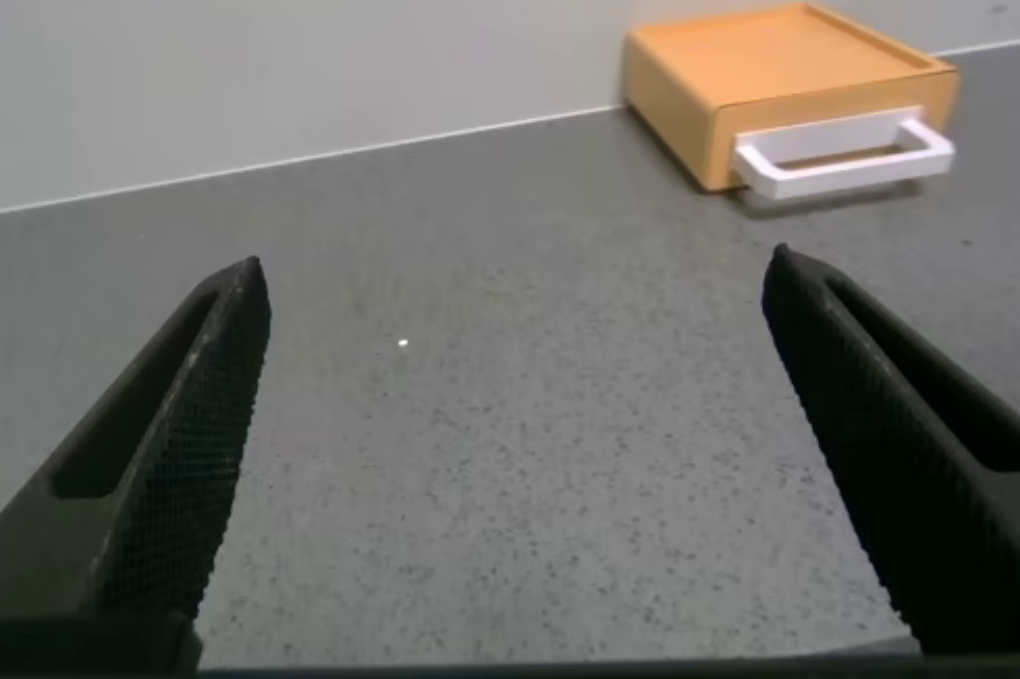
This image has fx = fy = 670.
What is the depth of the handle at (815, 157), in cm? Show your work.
True span ~ 15.3 cm
Edge pixels: (739, 169), (944, 138)
Span in the image = sqrt((944 - 739)**2 + (169 - 138)**2) = 207 px
Depth = focal length * true span / span in the image = 670 * 15.3 / 207 = 49.5 cm
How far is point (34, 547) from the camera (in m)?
0.066
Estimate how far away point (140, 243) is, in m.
0.607
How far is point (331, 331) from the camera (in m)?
0.472
